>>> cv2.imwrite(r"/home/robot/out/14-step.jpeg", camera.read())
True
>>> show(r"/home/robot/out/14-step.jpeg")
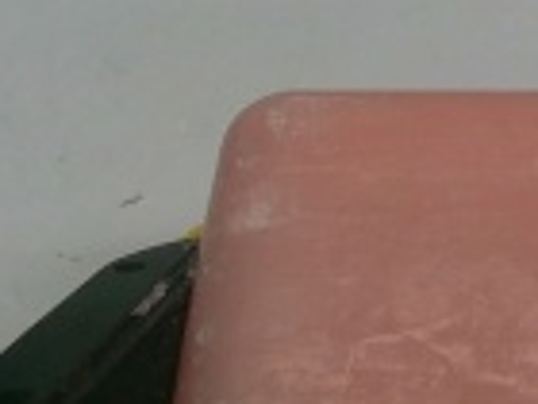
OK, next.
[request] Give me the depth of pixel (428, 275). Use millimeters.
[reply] 78
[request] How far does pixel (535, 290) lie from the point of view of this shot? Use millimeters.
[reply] 74
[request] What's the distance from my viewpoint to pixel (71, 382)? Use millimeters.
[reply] 72
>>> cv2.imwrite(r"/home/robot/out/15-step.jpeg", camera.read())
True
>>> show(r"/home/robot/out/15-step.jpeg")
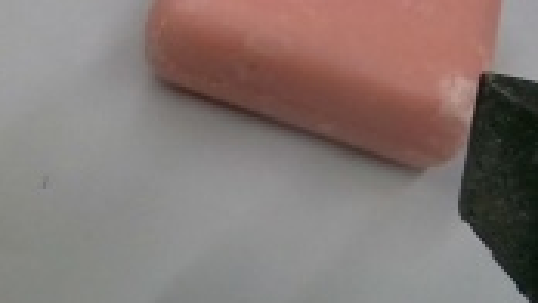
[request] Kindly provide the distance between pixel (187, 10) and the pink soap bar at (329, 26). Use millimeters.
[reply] 32
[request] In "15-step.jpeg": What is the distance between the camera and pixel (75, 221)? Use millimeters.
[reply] 149
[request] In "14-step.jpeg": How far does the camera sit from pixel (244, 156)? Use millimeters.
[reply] 91
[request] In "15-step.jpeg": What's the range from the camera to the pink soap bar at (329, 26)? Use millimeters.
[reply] 152
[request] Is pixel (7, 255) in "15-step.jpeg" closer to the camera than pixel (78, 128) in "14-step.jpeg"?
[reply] yep
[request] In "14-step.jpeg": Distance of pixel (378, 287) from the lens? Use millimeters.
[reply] 78
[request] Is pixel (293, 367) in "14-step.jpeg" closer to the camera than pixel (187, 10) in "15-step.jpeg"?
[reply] yep
